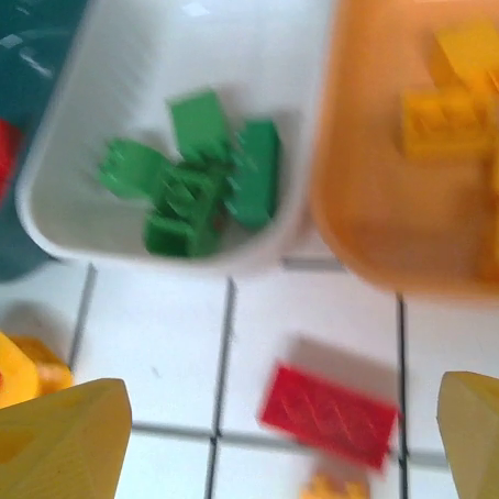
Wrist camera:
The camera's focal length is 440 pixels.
(1) Pushed sideways the long way to the frame's border, which border does the orange container at pixel 406,223 hit, right or left?
A) right
B) left
Solution: B
(2) Sliding the yellow brick at pixel 472,56 toward the green lego at pixel 198,114? Push it left or right, as the camera sees it?
A) right
B) left
Solution: B
(3) To slide the red lego at pixel 330,417 away from the green lego at pixel 198,114, which way should I push it, right or left, from the camera's view?
A) left
B) right
Solution: B
(4) Once the picture is given a quarter turn to the left, is the red lego at pixel 330,417 positioned lower or higher than the yellow brick at pixel 472,56?
A) higher
B) lower
Solution: B
(5) Would the horizontal pixel coordinate of the centre be larger than that of the orange container at pixel 406,223?
A) no
B) yes
Solution: A
